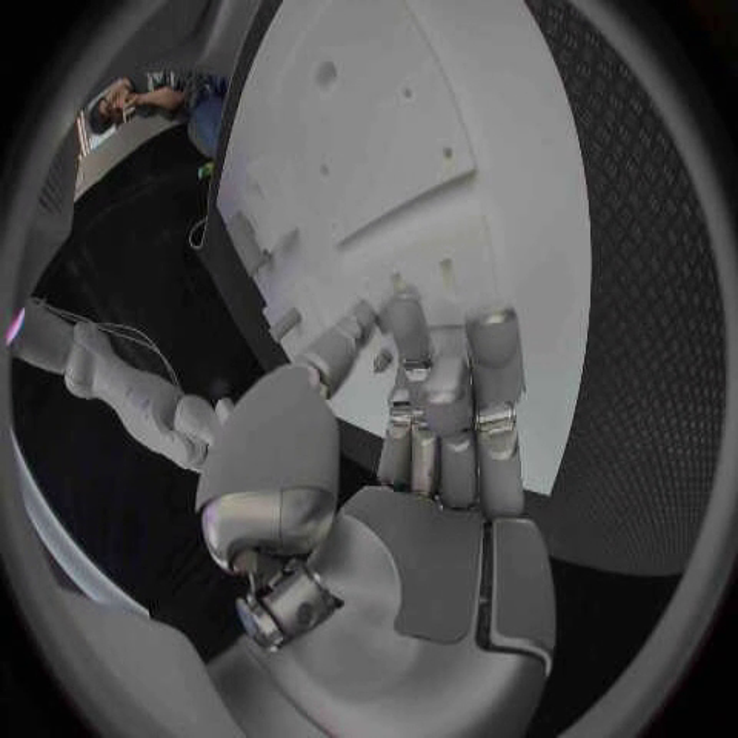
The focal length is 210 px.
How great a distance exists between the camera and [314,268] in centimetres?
18.7

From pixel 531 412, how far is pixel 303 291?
22.7 centimetres

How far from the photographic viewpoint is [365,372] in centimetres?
24.2

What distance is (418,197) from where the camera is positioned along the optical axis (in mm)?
100

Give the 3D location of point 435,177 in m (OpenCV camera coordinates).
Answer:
(0.031, -0.076, 0.082)

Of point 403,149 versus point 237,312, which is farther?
point 237,312

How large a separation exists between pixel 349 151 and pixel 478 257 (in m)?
0.089

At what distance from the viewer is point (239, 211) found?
0.185m

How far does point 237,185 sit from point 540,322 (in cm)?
30.9

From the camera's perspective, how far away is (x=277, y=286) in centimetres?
25.3

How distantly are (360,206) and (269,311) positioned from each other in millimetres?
226

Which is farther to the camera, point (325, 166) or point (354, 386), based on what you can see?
point (354, 386)

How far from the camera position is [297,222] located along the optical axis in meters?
0.163

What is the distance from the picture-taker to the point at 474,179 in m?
0.077

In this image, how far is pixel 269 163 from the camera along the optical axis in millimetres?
132

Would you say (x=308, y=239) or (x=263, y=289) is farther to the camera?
(x=263, y=289)

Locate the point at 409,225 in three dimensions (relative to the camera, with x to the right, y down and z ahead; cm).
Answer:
(2.3, -7.1, 11.3)
